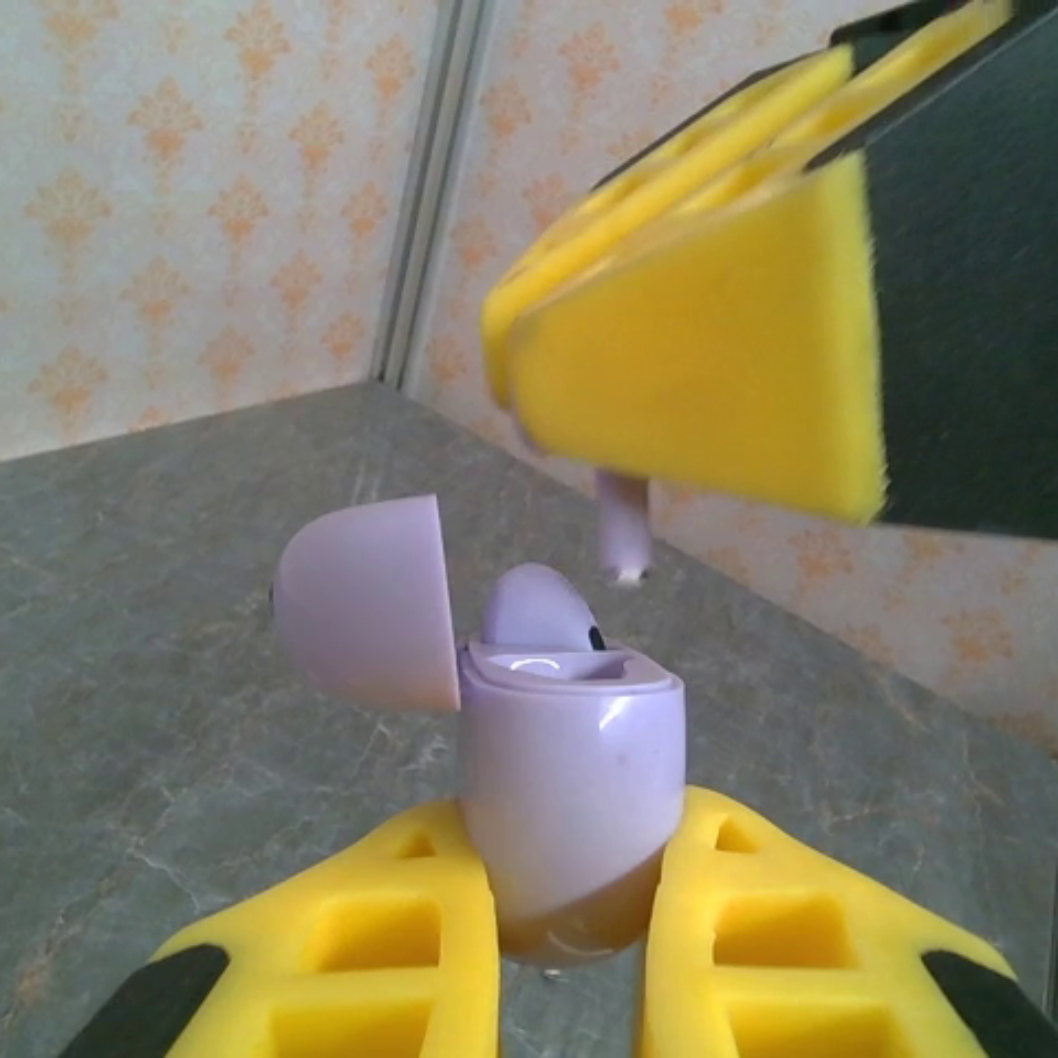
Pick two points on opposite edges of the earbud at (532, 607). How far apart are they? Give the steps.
True size ≈ 1.2 cm
Endpoints: (486, 607), (587, 607)
Size in pixels = 587 - 486 = 101 px
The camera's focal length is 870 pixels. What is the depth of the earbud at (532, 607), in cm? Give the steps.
Depth = focal length × true size / size in pixels = 870 × 1.2 / 101 = 10.3 cm
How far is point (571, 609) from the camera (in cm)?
9.9
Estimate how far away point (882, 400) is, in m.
0.079
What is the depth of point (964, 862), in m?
0.522
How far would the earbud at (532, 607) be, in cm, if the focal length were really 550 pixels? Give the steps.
Depth = focal length × true size / size in pixels = 550 × 1.2 / 101 = 6.5 cm
